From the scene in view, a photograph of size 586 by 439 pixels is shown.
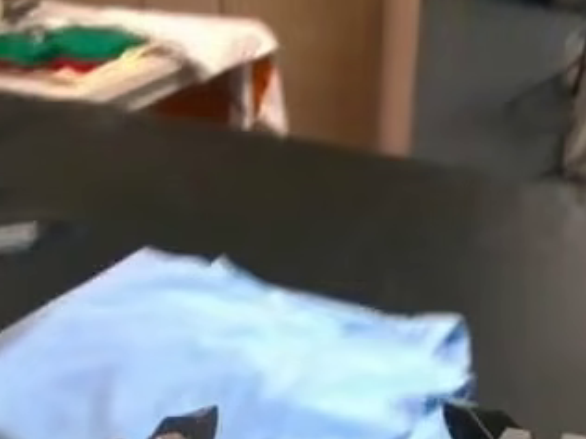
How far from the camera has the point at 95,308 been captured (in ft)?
1.315

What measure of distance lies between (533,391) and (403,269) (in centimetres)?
15.1

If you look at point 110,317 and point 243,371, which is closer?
point 243,371

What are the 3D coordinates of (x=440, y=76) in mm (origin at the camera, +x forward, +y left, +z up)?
(3816, -905, 867)

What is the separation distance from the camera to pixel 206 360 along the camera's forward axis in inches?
13.69

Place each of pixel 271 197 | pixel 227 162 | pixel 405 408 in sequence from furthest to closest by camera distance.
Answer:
pixel 227 162, pixel 271 197, pixel 405 408

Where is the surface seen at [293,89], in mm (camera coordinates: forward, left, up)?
(2063, -4, 424)

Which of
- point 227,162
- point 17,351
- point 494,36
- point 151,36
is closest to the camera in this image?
point 17,351

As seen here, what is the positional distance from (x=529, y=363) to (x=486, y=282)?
93mm

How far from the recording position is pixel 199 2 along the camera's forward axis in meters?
2.027

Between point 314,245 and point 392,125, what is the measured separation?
1317mm

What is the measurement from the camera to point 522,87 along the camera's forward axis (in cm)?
360.9

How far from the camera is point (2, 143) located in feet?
2.421

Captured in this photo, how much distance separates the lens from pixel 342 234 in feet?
1.769

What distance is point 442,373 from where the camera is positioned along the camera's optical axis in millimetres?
350

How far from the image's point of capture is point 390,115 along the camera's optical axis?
5.918 ft

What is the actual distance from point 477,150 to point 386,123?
3.123 feet

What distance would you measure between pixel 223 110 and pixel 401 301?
1.043 m

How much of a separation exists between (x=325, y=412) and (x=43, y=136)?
0.585m

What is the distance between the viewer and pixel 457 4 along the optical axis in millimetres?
5722

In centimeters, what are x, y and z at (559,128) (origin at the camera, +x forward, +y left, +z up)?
(304.3, -131.9, 44.6)

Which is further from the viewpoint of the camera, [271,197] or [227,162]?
[227,162]

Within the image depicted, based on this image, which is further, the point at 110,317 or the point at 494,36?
the point at 494,36
